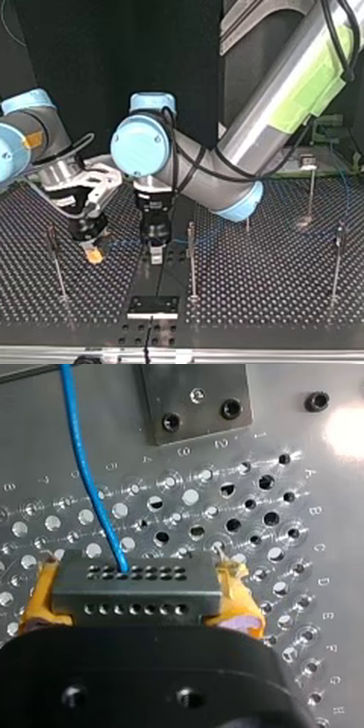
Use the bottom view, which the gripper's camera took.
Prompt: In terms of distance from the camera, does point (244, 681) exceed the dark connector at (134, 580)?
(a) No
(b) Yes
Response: (a)

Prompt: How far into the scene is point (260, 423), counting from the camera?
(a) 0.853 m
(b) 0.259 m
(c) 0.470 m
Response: (b)

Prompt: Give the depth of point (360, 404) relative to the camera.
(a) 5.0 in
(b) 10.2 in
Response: (b)

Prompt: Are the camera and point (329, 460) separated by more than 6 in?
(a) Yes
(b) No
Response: (a)

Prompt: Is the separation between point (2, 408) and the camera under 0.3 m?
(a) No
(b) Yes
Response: (b)

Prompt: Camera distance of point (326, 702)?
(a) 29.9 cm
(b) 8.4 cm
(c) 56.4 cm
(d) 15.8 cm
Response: (a)

